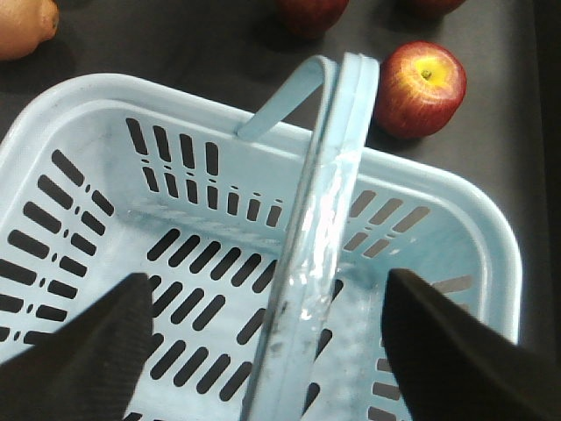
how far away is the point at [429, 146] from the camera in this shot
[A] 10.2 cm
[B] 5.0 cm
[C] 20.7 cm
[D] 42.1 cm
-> [D] 42.1 cm
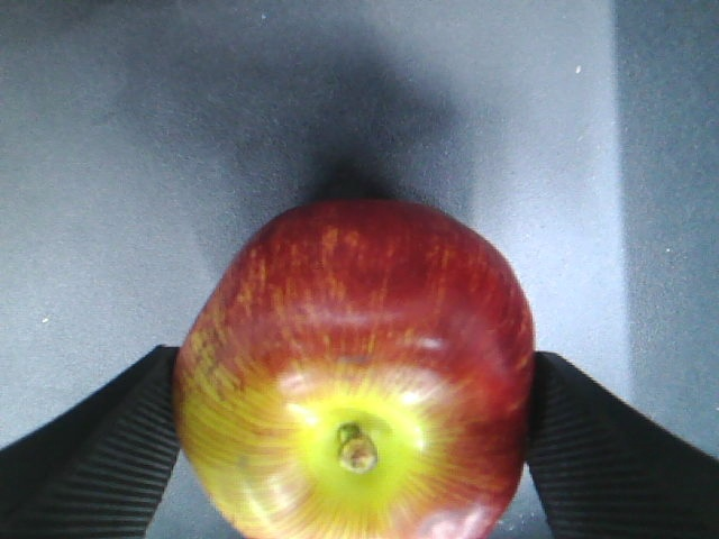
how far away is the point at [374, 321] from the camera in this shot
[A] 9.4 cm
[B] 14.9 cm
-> [A] 9.4 cm
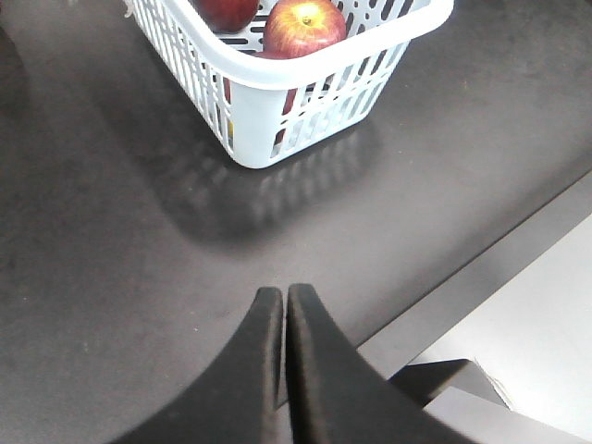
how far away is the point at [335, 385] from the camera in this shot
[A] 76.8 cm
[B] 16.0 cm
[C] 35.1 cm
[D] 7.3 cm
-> [D] 7.3 cm
